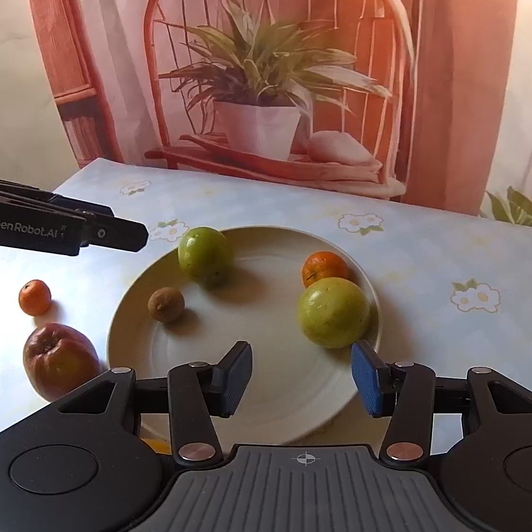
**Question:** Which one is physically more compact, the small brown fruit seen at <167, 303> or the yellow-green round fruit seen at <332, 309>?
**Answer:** the small brown fruit

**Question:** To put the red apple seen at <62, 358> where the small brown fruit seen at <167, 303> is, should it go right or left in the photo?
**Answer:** right

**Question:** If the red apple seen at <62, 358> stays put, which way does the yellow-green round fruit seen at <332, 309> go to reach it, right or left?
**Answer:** left

